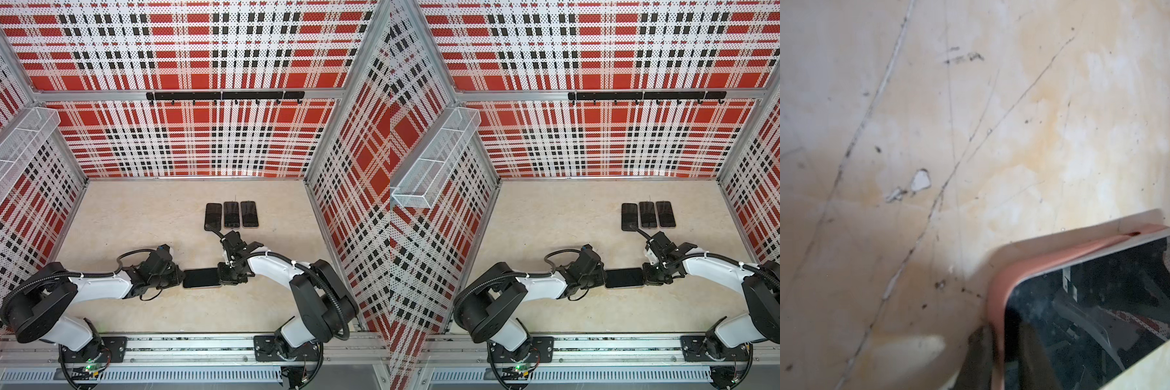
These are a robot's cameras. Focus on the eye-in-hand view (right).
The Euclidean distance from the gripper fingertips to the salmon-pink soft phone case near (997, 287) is 0.019 metres.
